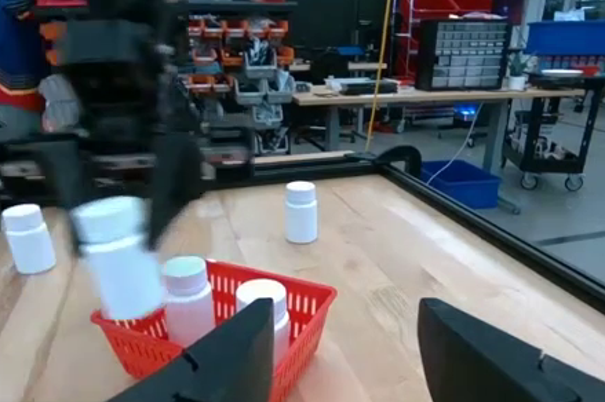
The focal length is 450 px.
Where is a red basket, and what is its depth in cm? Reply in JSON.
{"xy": [144, 348], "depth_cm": 29.6}
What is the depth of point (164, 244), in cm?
55.1
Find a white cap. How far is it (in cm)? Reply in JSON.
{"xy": [108, 218], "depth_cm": 26.1}
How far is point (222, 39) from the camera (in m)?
1.97
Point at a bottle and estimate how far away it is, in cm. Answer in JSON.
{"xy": [28, 236], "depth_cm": 46.6}
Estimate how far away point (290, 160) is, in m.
0.83
